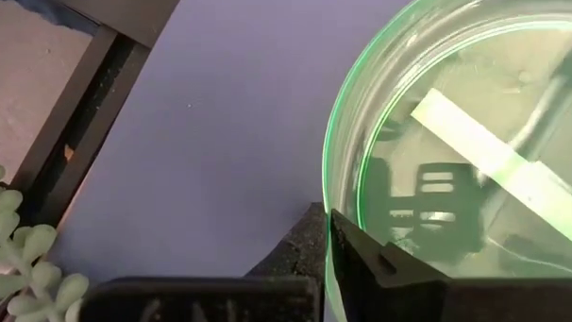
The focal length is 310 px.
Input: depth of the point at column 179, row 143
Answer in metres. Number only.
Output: 0.099
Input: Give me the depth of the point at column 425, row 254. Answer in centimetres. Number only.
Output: 11.7
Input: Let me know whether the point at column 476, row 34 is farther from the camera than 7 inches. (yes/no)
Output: no
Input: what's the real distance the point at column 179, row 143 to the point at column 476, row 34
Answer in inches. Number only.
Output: 4.5
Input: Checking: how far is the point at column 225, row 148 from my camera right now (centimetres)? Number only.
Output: 10.1
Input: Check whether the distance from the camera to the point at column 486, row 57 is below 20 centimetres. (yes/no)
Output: yes
